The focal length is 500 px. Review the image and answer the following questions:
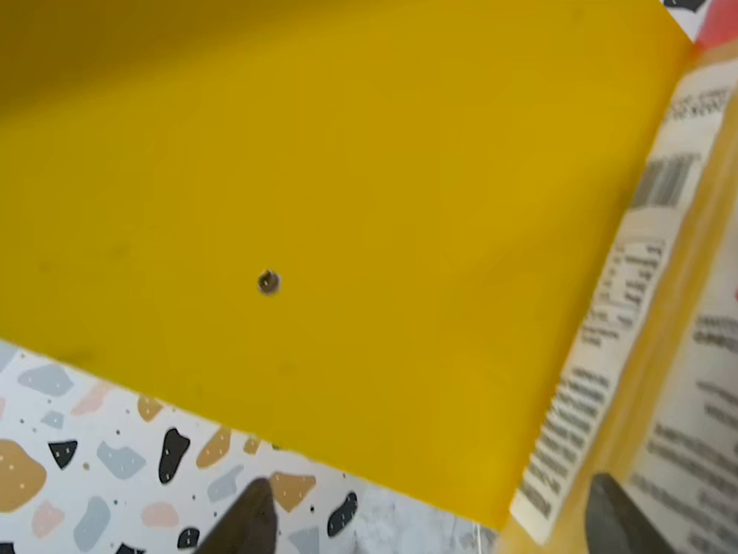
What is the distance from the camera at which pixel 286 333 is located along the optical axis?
0.477 ft

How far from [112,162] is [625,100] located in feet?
0.57

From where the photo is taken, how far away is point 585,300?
186 mm

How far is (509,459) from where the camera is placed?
18.1cm

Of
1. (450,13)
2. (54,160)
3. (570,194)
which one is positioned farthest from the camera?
(570,194)

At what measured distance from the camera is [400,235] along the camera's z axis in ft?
0.51

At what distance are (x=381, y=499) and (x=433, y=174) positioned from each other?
0.43 meters

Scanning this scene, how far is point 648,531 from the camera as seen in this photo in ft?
0.26

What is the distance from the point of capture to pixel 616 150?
0.598ft

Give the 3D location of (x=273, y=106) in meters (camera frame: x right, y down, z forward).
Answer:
(-0.025, -0.043, 0.135)

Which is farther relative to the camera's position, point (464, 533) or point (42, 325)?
point (464, 533)

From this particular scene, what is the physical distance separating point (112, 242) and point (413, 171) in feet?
0.27

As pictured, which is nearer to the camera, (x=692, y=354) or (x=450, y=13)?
(x=692, y=354)

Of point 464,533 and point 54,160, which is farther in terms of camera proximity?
point 464,533

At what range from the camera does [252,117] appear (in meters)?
0.13

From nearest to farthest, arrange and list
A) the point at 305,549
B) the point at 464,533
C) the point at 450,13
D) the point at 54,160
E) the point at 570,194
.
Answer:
the point at 54,160, the point at 450,13, the point at 570,194, the point at 464,533, the point at 305,549

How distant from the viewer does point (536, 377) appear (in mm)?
181

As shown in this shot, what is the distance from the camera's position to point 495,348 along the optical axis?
17.3 centimetres

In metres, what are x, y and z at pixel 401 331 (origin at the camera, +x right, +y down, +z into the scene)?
(0.011, 0.015, 0.158)

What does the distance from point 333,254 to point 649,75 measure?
14.6cm

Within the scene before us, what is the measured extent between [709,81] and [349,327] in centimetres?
15.2

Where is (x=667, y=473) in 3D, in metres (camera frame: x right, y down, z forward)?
(0.074, 0.045, 0.121)

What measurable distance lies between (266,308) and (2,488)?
0.49 meters
